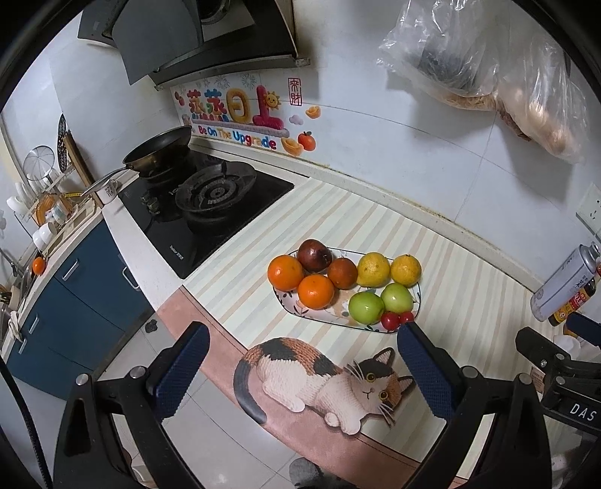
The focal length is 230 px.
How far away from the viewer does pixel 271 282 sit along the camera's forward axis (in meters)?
0.397

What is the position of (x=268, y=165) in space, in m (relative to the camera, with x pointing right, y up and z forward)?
(-0.113, 0.309, 0.744)

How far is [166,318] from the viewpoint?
16.34 inches

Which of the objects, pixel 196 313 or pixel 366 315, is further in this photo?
pixel 196 313

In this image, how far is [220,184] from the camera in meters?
0.650

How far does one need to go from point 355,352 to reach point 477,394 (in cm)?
33.4

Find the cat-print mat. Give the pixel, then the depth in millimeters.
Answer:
[322,379], 337 millimeters

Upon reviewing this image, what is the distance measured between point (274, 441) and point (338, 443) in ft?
2.730

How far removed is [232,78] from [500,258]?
3.055 ft

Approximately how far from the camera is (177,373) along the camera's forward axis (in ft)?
0.246

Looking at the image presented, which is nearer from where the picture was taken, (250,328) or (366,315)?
(366,315)

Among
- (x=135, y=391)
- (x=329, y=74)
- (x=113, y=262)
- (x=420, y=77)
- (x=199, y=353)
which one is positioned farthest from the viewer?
(x=113, y=262)

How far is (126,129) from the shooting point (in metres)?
0.718

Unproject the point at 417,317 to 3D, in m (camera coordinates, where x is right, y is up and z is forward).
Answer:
(0.220, -0.117, 0.389)

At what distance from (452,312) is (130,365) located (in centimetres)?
163.8

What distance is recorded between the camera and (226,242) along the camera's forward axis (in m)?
0.535

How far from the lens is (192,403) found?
0.935m

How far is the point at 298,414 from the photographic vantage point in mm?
302

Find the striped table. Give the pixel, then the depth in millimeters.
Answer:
(469,286), 415 millimeters
